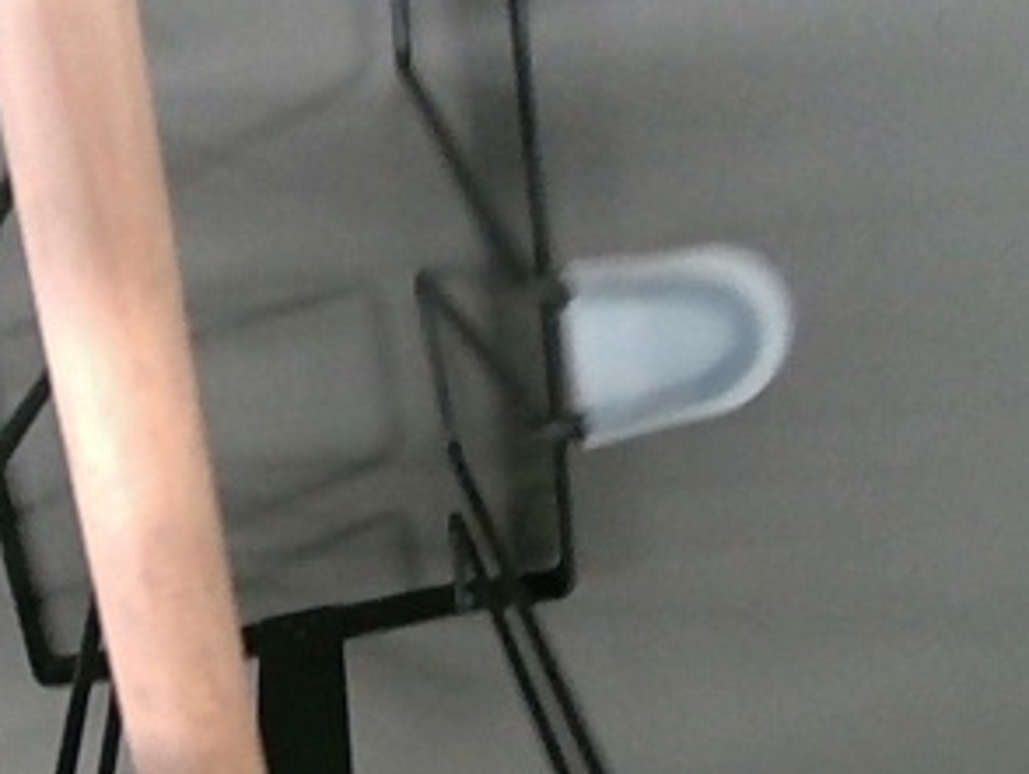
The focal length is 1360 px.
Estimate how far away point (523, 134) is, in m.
0.292
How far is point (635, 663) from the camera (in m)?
0.338
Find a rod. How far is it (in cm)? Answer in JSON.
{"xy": [120, 344], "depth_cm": 12.2}
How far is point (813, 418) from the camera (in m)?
0.319
